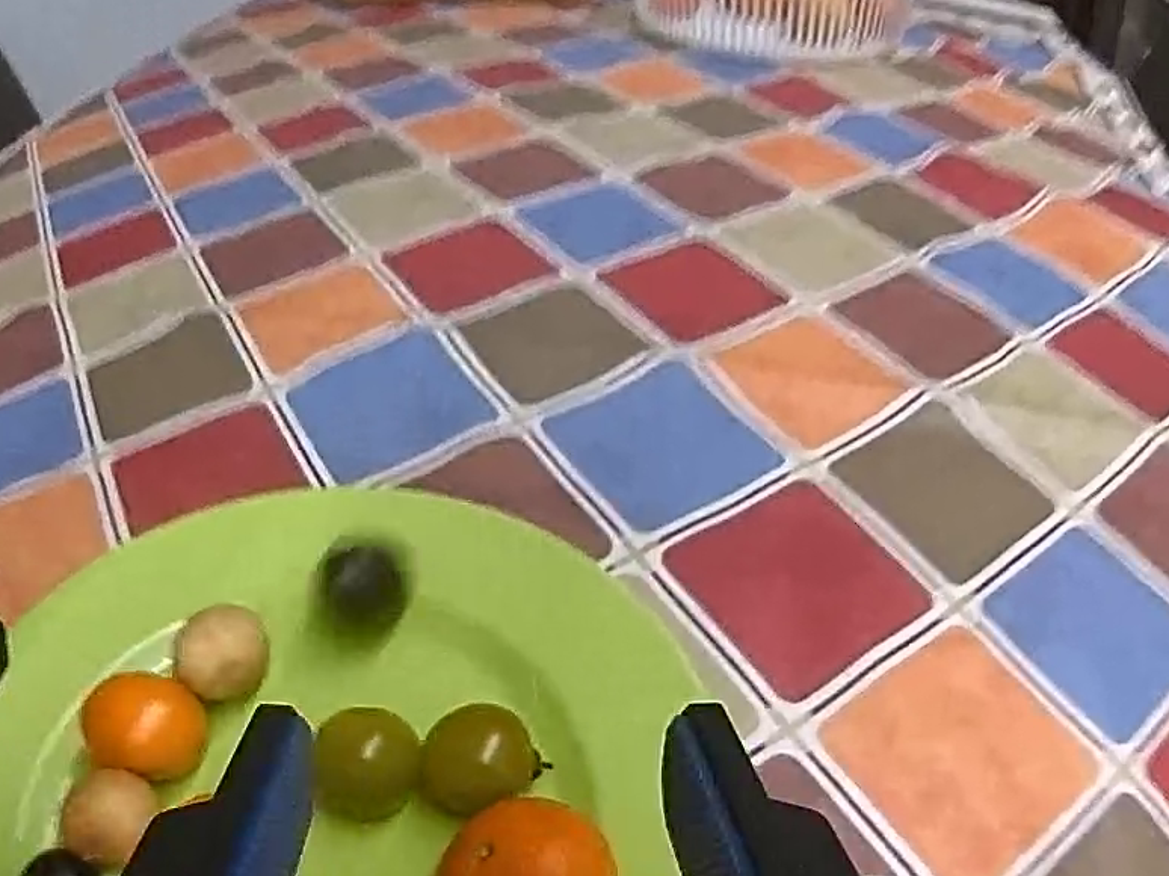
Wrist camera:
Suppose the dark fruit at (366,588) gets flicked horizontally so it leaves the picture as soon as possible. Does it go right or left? Left
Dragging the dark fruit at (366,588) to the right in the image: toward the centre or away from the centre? Toward the centre
